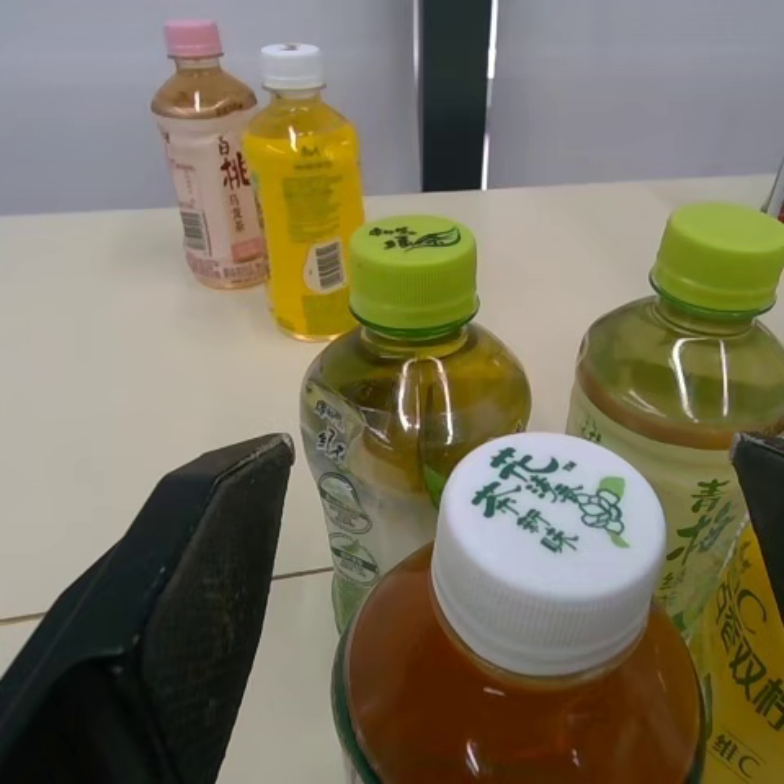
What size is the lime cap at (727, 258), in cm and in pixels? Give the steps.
Real size ≈ 2.7 cm
Edge pixels: (661, 240), (779, 272)
Size in the image = √((779 − 661)² + (272 − 240)²) = 122 px
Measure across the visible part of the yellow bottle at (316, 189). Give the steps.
Real size ≈ 5.2 cm
Edge pixels: (259, 199), (359, 182)
Size in the image = √((359 − 259)² + (199 − 182)²) = 101 px
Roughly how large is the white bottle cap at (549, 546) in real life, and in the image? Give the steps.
Real size ≈ 3.1 cm
Edge pixels: (530, 675), (566, 436)
Size in the image = √((566 − 530)² + (675 − 436)²) = 242 px
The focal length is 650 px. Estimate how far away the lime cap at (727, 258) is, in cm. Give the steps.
Distance from the camera = focal length × real size ÷ size in the image = 650 × 2.7 ÷ 122 = 14.4 cm
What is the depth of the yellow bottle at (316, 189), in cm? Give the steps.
Distance from the camera = focal length × real size ÷ size in the image = 650 × 5.2 ÷ 101 = 33.5 cm
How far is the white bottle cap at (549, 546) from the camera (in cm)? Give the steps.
Distance from the camera = focal length × real size ÷ size in the image = 650 × 3.1 ÷ 242 = 8.3 cm
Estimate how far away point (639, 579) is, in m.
0.07
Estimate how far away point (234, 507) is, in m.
0.08
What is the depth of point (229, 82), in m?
0.37
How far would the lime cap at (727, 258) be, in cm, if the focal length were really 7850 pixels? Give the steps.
Distance from the camera = focal length × real size ÷ size in the image = 7850 × 2.7 ÷ 122 = 173.7 cm
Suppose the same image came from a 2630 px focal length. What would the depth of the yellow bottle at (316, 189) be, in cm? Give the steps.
Distance from the camera = focal length × real size ÷ size in the image = 2630 × 5.2 ÷ 101 = 135.4 cm
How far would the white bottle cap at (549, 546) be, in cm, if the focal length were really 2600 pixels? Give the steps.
Distance from the camera = focal length × real size ÷ size in the image = 2600 × 3.1 ÷ 242 = 33.3 cm
